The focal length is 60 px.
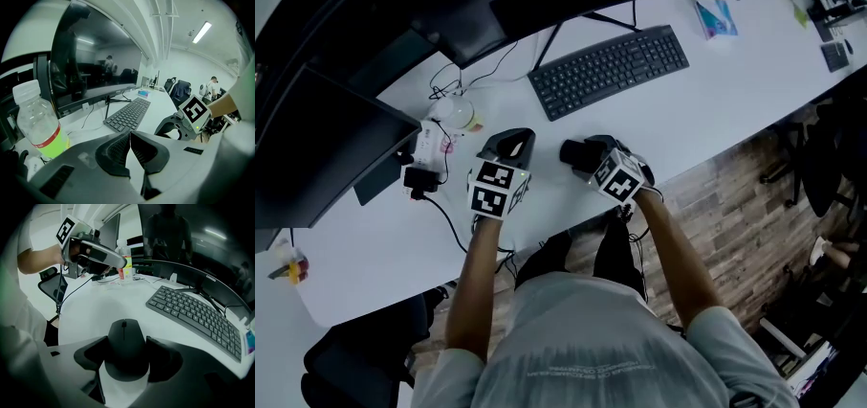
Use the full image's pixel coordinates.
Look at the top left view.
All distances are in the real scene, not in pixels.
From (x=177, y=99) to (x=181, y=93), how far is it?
42.3 centimetres

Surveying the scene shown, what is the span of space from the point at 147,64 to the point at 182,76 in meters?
1.930

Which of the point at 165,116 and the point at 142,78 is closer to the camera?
the point at 165,116

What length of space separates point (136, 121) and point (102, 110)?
207 millimetres

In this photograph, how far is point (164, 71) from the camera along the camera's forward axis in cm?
261.2

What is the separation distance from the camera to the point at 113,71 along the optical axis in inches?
11.06

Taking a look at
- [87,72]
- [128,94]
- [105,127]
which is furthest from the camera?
[128,94]

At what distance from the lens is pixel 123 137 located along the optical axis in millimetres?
85

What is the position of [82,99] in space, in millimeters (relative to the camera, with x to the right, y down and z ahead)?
(-167, -10, 191)

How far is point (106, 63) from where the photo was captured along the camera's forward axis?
22.7 centimetres

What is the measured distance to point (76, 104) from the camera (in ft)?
0.573

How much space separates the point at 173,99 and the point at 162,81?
1789 millimetres

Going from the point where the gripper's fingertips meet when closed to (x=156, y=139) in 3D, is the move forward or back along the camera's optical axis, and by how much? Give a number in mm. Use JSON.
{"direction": "back", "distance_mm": 41}

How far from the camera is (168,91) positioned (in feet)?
4.390

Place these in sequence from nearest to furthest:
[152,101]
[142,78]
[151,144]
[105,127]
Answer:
[151,144], [105,127], [152,101], [142,78]

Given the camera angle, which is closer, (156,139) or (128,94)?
(156,139)

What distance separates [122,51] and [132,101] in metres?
0.336

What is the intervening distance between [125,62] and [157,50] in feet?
8.167

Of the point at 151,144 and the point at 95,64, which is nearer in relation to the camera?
the point at 151,144

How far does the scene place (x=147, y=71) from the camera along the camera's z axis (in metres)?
2.153

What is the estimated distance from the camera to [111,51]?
0.725 feet

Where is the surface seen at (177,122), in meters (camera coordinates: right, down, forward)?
(0.160, 0.068, 0.160)

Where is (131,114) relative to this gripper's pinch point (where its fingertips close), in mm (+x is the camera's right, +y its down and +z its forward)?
(7, 14, 211)

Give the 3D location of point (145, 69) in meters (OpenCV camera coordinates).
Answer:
(0.640, -1.224, 2.052)

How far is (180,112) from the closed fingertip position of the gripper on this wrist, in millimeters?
165

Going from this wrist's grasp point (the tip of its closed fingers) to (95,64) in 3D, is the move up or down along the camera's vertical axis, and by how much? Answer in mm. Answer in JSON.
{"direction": "up", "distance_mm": 194}

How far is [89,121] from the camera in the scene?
9.75 inches
